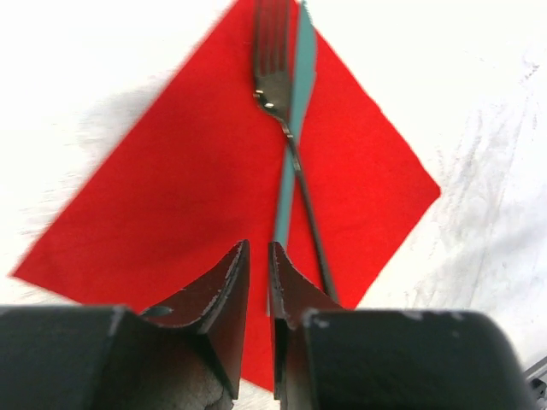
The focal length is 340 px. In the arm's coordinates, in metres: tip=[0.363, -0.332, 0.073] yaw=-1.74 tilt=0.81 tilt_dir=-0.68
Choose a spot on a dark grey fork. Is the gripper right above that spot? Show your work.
Dark grey fork: at (270, 55)
Going straight down, the gripper lands at: (223, 221)
Gap right in the picture ~ 0.027 m
Gap up in the picture ~ 0.092 m
Picture right, in the arm's axes = (cos(yaw), sin(yaw)) = (cos(-1.74), sin(-1.74)) = (-0.168, -0.986)
Picture up, in the arm's axes = (-sin(yaw), cos(yaw)) = (0.986, -0.168)
Move = gap right * picture right + gap up * picture up = 0.027 * (-0.168, -0.986) + 0.092 * (0.986, -0.168) = (0.086, -0.042) m
Goal = tip + move = (0.363, -0.332) + (0.086, -0.042) = (0.449, -0.374) m
Distance to move = sqrt(0.086**2 + (-0.042)**2) = 0.096 m
Lined up (within 0.02 m)? 0.096 >= 0.02, so no
